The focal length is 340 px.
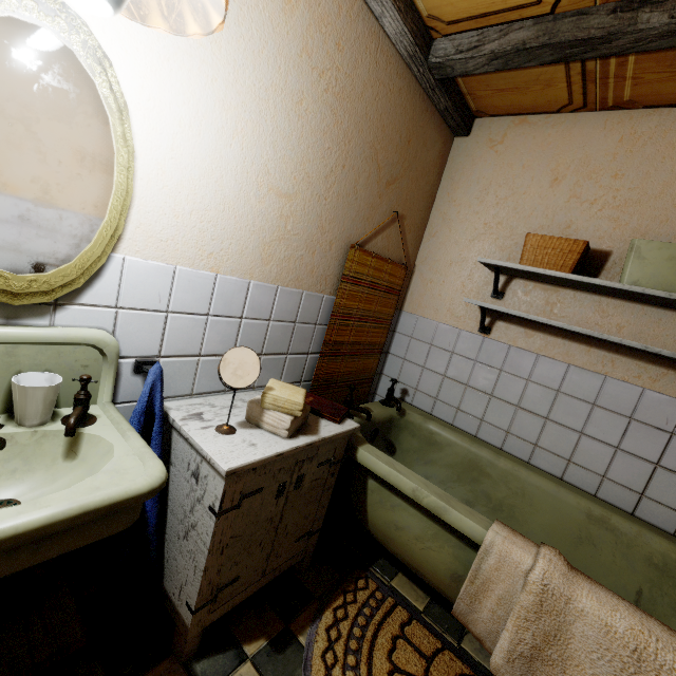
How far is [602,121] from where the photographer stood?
6.51 ft

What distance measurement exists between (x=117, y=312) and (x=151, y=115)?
0.65 m

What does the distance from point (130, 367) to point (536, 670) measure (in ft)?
5.97

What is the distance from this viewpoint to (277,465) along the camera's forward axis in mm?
1362

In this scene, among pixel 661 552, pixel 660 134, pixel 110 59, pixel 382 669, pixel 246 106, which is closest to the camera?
pixel 110 59

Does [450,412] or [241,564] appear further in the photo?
[450,412]

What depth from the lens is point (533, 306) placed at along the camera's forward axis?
7.14 ft

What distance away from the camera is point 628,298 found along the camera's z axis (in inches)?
73.1

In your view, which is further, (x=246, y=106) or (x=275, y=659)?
(x=275, y=659)

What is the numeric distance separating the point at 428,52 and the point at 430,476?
2578 millimetres

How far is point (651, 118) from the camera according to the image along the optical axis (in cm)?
186

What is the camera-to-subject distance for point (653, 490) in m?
1.82

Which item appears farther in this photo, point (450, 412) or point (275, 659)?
point (450, 412)

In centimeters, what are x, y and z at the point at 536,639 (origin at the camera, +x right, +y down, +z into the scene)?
(70, 106, 119)

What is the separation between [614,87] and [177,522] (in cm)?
297

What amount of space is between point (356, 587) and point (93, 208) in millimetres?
2120

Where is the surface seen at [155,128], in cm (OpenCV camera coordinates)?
(-59, -67, 109)

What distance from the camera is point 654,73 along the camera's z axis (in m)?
1.63

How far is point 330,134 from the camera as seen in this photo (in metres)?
1.63

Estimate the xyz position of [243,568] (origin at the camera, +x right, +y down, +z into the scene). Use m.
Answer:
(-0.40, 0.97, 1.43)

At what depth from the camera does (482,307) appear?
6.99 feet

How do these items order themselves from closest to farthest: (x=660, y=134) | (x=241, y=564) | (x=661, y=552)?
(x=241, y=564) < (x=661, y=552) < (x=660, y=134)

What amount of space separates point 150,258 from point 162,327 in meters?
0.27
